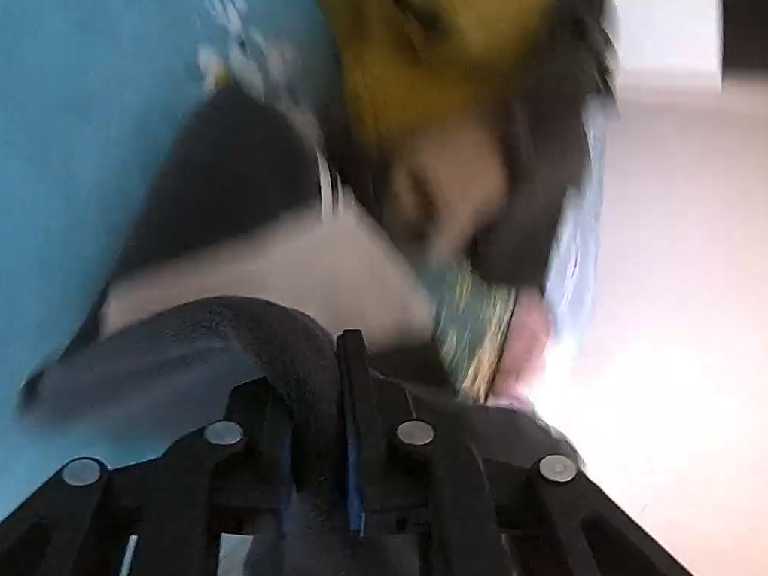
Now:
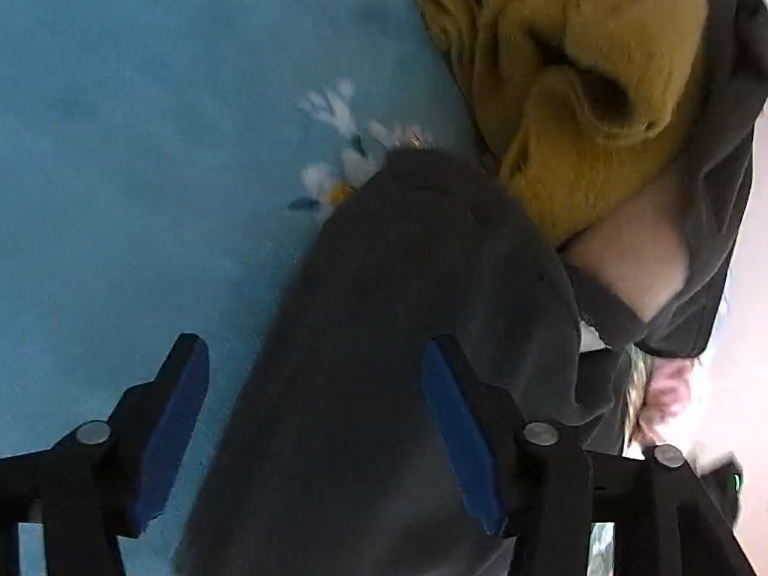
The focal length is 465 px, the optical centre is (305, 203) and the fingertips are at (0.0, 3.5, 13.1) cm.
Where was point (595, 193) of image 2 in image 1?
[423, 104]
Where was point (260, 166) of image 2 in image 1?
[171, 37]
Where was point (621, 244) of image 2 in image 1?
[447, 147]
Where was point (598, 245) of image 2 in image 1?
[427, 144]
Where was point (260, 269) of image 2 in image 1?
[159, 108]
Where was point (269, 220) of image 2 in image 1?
[171, 76]
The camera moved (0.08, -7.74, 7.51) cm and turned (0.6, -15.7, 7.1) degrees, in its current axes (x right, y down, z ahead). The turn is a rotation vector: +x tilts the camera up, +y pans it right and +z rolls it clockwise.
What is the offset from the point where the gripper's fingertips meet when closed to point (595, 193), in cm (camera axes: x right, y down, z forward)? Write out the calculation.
In image 1: (423, 104)
Lens distortion: large, but it mostly cancels out here
With the camera's turn undone = (423, 104) rotated by (-0.6, 15.7, -7.1) degrees = (557, 74)
Parallax in y = 74 - 193 = -119 px
Pixels from centre = 74 - 203 = -129 px
Depth = (focal length × move down - pixels from centre × move ahead) / parallax = (465 × (-7.74) - (-129) × 7.51) / (-119) = (-3599.1 - (-968.79)) / (-119) = -2630.31 / (-119) = 22.1 cm
Right of the camera ≈ 16.0 cm
Down from the camera ≈ -0.6 cm
Offset = (right, down, depth) - fingertips = (16.0, -0.6, 22.1) - (0.0, 3.5, 13.1) = (16.0, -4.1, 9.0) cm
Between the fingers? no
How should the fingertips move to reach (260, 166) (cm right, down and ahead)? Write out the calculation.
In image 1: (171, 37)
Lens distortion: too large to triangulate
Depth ≈ 21.1 cm
Right of the camera = (x - centre x) × depth / focal length = (260 - 305) × 21.1 / 465 = -2.0 cm
Down from the camera = (y - centre y) × depth / focal length = (166 - 203) × 21.1 / 465 = -1.7 cm
Offset = (right, down, depth) - fingertips = (-2.0, -1.7, 21.1) - (0.0, 3.5, 13.1) = (-2.0, -5.2, 8.0) cm
Between the fingers? no
